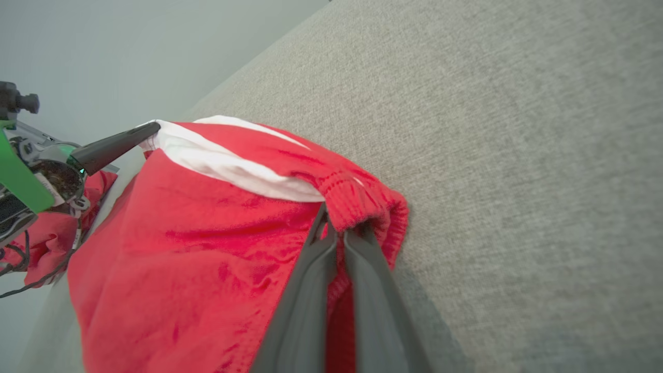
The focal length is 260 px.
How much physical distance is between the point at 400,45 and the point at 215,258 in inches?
6.00

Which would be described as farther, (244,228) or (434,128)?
(244,228)

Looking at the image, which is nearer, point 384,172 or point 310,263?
point 310,263

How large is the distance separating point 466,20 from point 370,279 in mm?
136

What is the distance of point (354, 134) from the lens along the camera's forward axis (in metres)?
0.132

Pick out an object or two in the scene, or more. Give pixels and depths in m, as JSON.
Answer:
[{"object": "garment", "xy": [206, 233], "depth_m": 0.141}]

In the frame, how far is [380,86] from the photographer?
0.137 meters

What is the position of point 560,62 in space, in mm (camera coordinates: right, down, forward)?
(86, -46, 92)

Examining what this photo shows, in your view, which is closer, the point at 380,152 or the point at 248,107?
the point at 380,152

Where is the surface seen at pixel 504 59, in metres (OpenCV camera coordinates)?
(0.072, -0.052, 0.105)

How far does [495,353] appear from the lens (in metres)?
0.069

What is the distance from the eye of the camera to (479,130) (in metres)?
0.097

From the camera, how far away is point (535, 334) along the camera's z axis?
6.7 cm

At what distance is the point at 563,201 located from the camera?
7.4 centimetres

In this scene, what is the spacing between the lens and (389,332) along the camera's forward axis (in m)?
0.056

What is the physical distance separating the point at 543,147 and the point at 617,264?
0.039 metres

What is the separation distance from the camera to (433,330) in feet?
0.260

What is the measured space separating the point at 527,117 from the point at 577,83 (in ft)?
0.065
